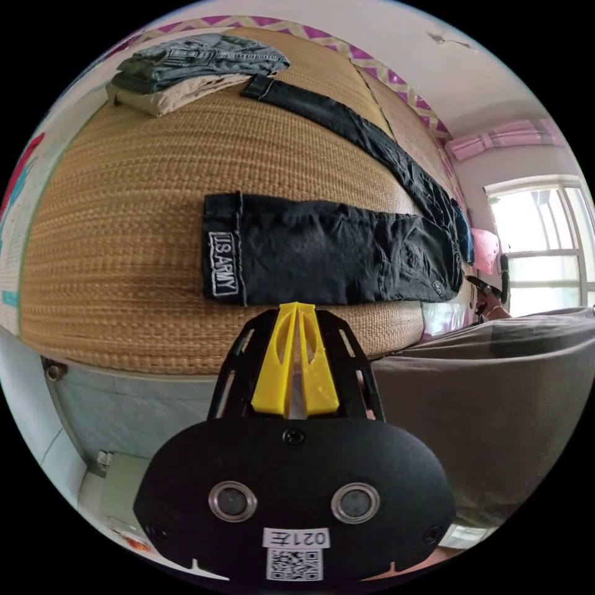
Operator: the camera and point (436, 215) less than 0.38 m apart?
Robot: no
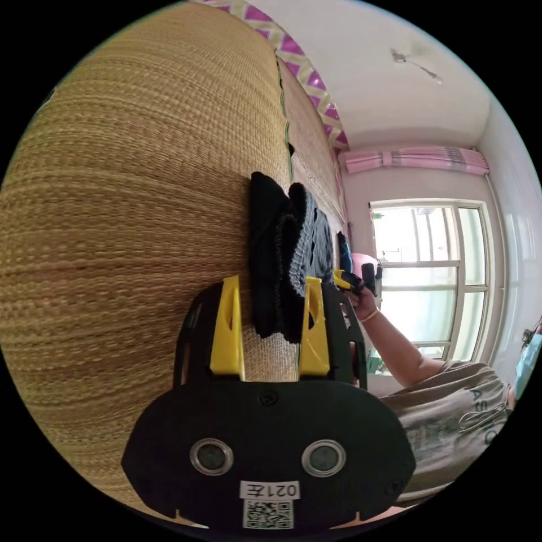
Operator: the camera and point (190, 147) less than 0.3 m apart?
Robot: yes
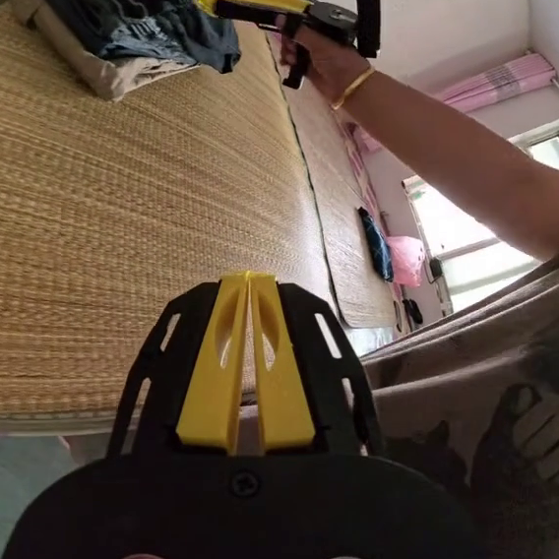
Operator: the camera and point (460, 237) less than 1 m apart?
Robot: no
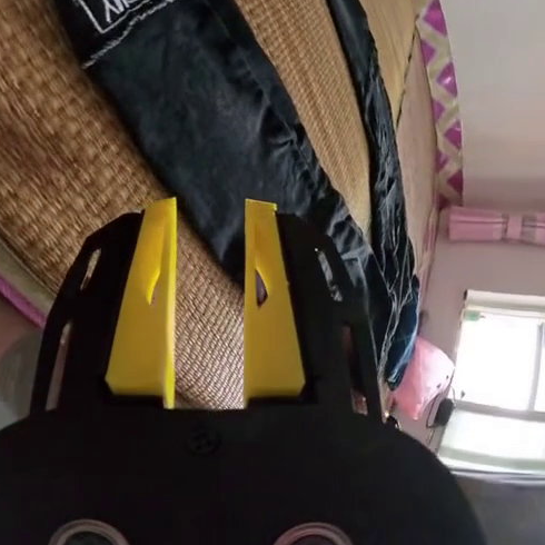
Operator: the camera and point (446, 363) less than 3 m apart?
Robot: yes
